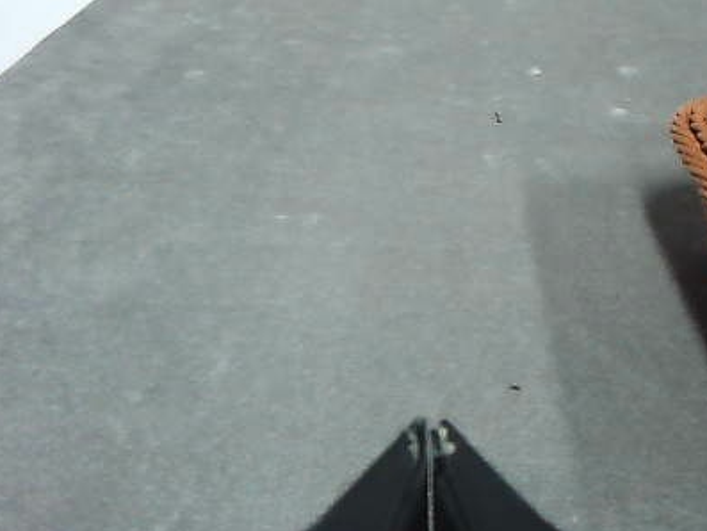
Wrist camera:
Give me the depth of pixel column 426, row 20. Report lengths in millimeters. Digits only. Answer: 654
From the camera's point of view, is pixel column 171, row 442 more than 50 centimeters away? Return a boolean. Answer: False
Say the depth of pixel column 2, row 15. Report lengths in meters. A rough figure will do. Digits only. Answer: 0.75
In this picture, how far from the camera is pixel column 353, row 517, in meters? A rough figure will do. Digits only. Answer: 0.10
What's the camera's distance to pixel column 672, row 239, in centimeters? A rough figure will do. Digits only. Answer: 37
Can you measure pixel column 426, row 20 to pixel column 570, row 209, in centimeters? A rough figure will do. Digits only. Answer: 31
